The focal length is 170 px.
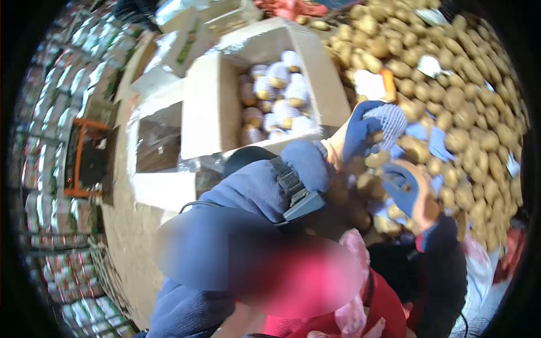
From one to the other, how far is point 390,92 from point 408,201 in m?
0.457

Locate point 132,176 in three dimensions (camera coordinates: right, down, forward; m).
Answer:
(-0.712, 0.015, 0.675)

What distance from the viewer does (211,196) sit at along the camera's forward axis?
28.4 centimetres

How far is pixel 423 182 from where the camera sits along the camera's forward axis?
198 mm

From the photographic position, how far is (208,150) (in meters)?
0.485

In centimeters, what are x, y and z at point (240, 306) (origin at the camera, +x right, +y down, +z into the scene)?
(-3.7, 16.1, 16.2)

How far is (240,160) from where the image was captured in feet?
1.329

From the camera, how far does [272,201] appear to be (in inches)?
10.44

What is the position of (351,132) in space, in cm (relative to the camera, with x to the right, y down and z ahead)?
(13.2, -6.8, 25.5)

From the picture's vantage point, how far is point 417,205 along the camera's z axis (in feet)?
0.694

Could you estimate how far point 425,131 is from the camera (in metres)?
0.452

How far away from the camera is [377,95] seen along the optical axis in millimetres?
574

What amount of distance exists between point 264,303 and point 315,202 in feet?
0.561

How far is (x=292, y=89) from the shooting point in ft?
1.916
